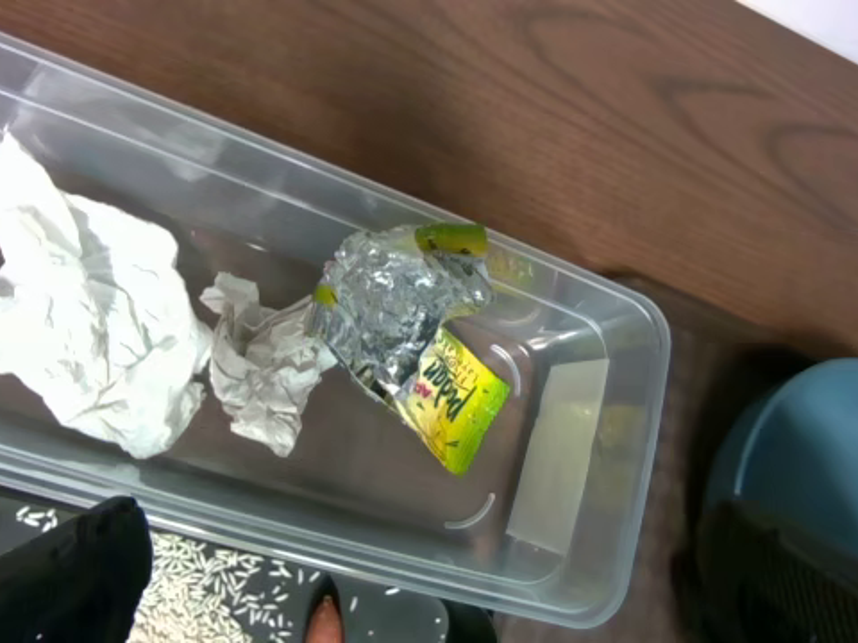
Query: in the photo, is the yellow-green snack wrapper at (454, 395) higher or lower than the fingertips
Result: higher
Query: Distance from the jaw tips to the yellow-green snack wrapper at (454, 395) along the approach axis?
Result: 18.1 centimeters
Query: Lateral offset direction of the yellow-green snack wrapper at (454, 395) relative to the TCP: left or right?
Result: right
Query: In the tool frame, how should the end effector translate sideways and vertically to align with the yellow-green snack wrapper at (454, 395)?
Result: 1.8 centimeters to the right and 9.3 centimeters down
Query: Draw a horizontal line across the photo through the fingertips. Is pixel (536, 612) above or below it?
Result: below
